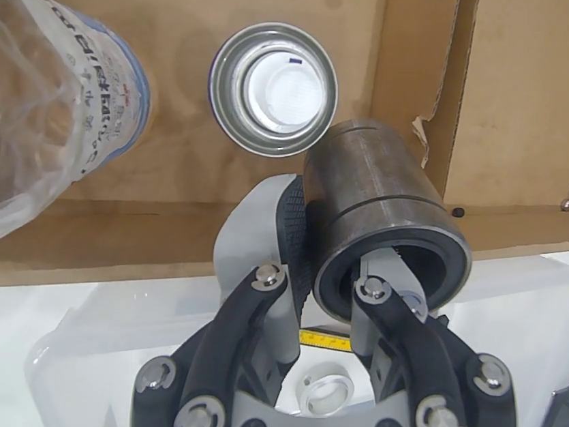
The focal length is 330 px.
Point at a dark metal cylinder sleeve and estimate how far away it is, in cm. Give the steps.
Pixel: (375, 196)
Edges: (307, 227), (444, 207)
Size in the image = √((444 − 307)² + (227 − 207)²) = 138 px
Actual size ≈ 4.9 cm
Distance from the camera = focal length × actual size / size in the image = 330 × 4.9 / 138 = 11.7 cm
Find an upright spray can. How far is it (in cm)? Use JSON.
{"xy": [272, 88], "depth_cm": 9.2}
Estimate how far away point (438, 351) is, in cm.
7.3
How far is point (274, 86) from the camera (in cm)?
9.2
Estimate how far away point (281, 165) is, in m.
0.212
